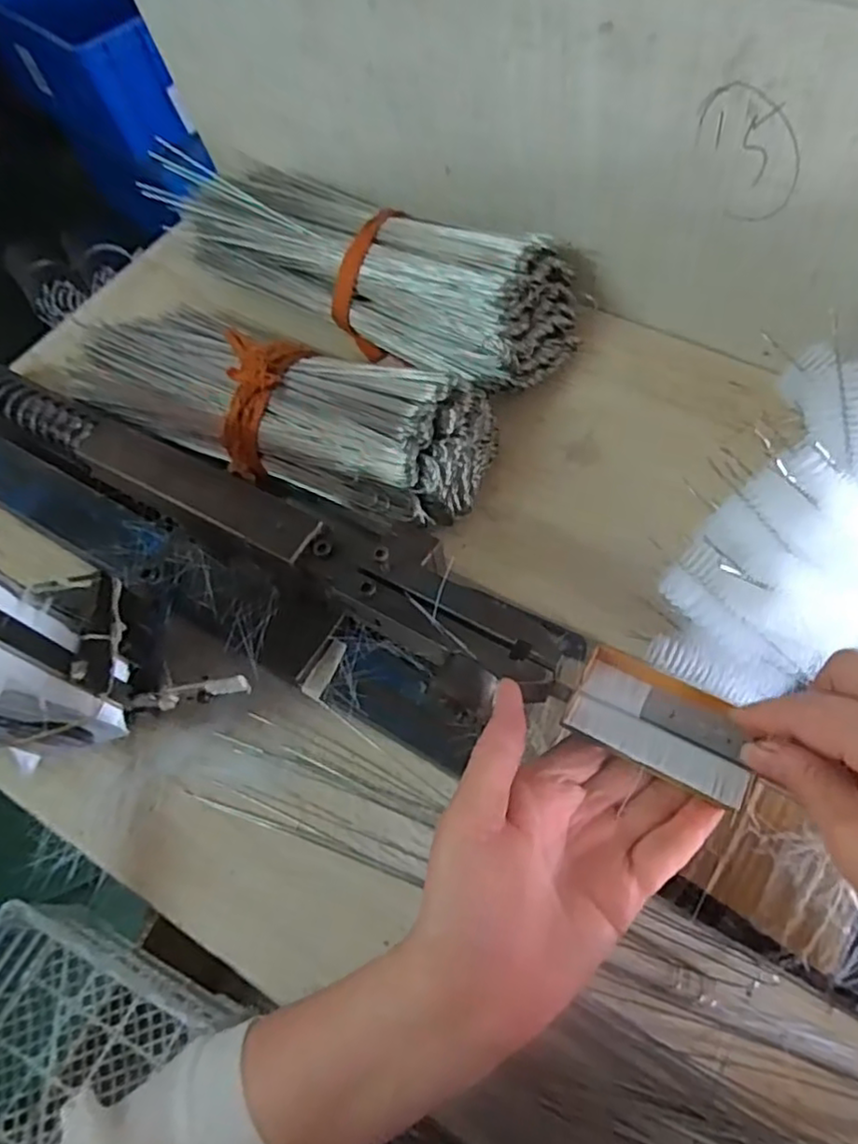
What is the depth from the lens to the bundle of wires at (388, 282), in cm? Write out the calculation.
Opposite edges: (143, 193), (575, 302)
Actual size across the view ≈ 40.3 cm
Apparent size = sqrt((575 - 143)^2 + (302 - 193)^2) = 446 px
Focal length ≈ 670 px
Distance from the camera = focal length * actual size / apparent size = 670 * 40.3 / 446 = 60.5 cm
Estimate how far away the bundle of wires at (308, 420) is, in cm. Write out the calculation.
Opposite edges: (67, 357), (486, 471)
Actual size across the view ≈ 35.2 cm
Apparent size = sqrt((486 - 67)^2 + (471 - 357)^2) = 434 px
Distance from the camera = focal length * actual size / apparent size = 670 * 35.2 / 434 = 54.3 cm
